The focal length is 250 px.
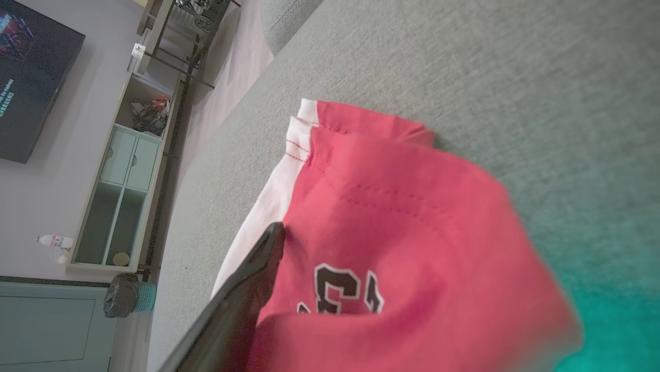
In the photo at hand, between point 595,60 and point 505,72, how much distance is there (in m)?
0.02

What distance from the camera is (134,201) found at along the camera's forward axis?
5.458ft

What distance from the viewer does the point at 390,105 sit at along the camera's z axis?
0.12 meters

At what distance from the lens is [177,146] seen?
2011 millimetres

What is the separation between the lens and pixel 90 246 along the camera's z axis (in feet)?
4.81

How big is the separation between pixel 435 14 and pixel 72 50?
9.236 feet

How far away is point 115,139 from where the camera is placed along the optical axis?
167.6 cm

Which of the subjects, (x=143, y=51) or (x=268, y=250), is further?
(x=143, y=51)

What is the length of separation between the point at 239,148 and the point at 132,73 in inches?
86.86

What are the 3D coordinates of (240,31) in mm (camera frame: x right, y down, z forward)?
(-575, -978, 1616)

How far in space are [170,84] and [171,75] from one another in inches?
3.21

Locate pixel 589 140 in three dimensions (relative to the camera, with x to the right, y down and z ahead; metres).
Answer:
(0.070, -0.012, 0.066)

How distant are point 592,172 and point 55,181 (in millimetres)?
2491

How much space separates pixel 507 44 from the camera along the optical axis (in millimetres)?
88

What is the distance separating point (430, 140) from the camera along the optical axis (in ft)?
0.32

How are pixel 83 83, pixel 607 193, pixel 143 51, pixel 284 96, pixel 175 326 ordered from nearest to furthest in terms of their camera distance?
pixel 607 193 → pixel 284 96 → pixel 175 326 → pixel 143 51 → pixel 83 83

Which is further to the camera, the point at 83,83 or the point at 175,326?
the point at 83,83

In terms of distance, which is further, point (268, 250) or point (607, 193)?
point (268, 250)

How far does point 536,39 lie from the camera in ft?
0.27

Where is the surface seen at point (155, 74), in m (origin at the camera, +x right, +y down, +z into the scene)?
(-1.342, -0.847, 1.922)

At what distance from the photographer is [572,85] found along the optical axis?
0.07 m

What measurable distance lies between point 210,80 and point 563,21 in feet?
7.04

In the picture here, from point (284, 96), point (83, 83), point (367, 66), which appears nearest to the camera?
point (367, 66)
